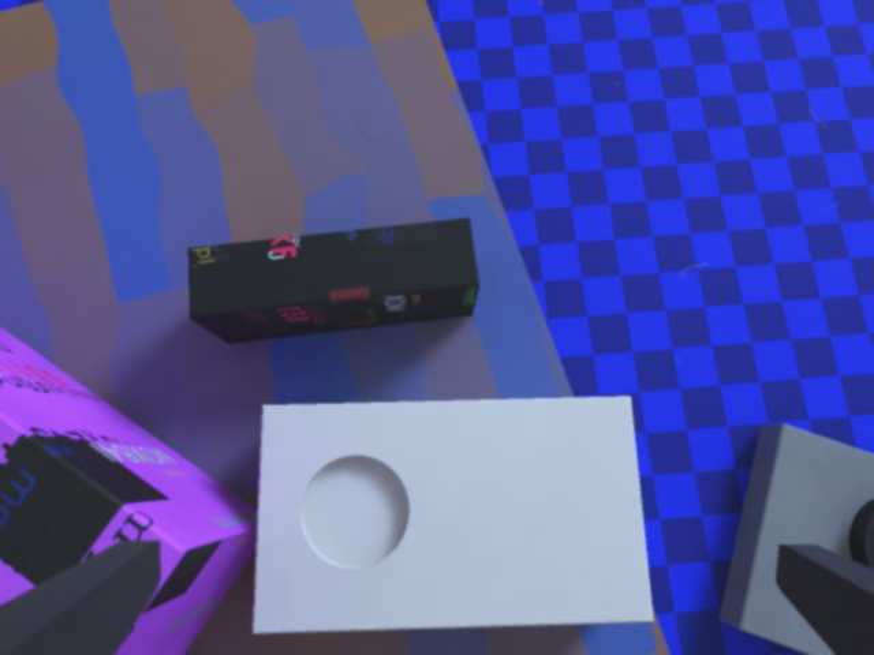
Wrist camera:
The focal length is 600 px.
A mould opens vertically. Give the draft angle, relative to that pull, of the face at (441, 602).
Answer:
Approx. 90°.
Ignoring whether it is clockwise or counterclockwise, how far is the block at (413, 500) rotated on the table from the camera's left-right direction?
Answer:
Approx. 1°.
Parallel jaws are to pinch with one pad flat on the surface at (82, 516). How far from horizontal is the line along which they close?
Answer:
Approx. 90°.
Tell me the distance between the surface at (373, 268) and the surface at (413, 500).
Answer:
Approx. 6.3 cm.
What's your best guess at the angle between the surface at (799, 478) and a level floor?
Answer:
Approx. 0°.
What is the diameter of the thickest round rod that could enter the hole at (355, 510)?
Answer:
Approx. 2.8 cm.
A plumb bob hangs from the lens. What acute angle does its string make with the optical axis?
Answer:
Approx. 14°.
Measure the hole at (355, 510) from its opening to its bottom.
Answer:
Approx. 0.4 cm.
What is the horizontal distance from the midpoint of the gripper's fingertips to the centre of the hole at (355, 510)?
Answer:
Approx. 2.8 cm.
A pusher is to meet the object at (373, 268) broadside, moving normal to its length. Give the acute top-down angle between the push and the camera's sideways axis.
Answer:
Approx. 82°.
